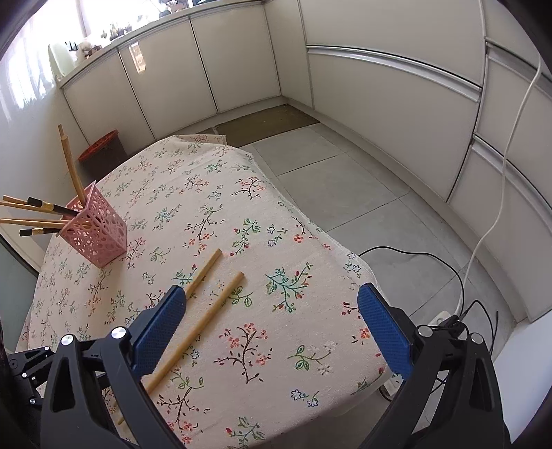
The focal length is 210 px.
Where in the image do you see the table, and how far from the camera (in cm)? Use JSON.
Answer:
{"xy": [241, 193], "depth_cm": 30.2}

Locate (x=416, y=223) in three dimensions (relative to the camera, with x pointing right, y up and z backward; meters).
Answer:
(0.406, 0.004, -0.523)

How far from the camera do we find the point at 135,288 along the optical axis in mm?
223

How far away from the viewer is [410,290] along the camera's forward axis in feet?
1.345

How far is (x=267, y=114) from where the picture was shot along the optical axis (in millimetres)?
1157

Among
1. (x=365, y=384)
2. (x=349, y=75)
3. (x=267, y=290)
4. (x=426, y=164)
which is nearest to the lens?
(x=365, y=384)

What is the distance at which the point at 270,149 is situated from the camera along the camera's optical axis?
2.899 feet

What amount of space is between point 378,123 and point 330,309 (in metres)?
0.629

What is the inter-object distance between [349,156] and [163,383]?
33.29 inches

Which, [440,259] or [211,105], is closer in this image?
[440,259]

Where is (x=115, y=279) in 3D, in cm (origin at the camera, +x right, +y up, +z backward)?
(-23.1, -7.8, -23.7)

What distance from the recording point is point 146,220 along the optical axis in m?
0.306

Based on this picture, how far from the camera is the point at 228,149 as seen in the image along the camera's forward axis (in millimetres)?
404

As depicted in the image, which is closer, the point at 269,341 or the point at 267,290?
the point at 269,341

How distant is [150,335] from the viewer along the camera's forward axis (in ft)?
0.216

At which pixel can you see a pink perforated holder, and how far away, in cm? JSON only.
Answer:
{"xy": [95, 231], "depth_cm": 21.8}

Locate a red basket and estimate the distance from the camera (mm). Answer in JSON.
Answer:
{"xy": [99, 146], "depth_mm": 685}

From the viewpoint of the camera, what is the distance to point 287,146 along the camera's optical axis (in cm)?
87.2

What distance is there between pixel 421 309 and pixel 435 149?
1.277ft

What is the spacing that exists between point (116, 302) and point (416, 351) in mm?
311
